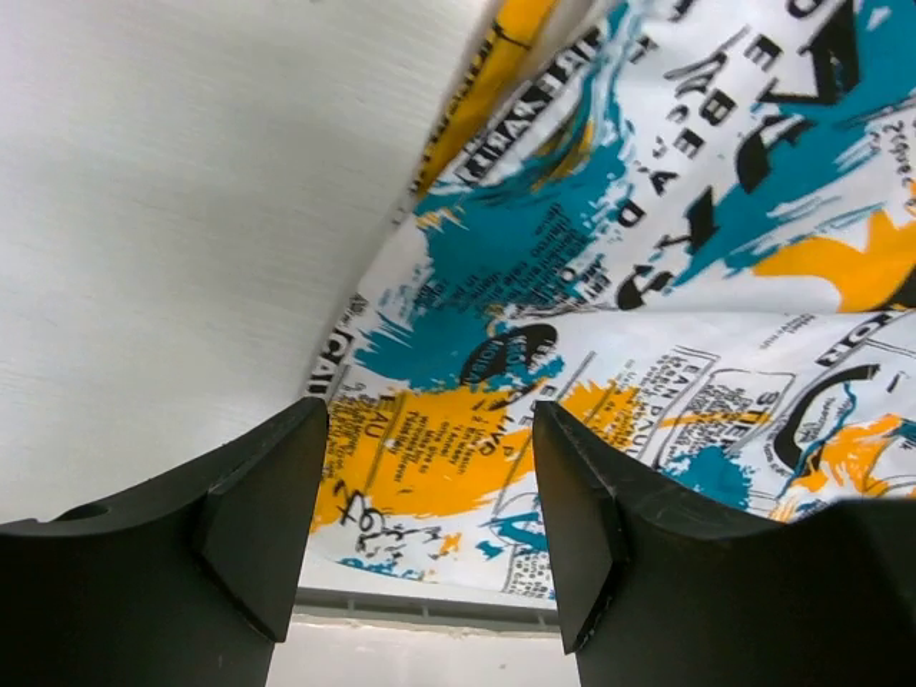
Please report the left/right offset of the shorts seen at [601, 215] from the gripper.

About 0.052 m to the right.

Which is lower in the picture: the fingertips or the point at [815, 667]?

The point at [815, 667] is lower in the picture.

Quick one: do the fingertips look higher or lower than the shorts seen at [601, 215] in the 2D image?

The fingertips are lower in the 2D image.

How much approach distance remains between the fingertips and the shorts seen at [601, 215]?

0.066 m.

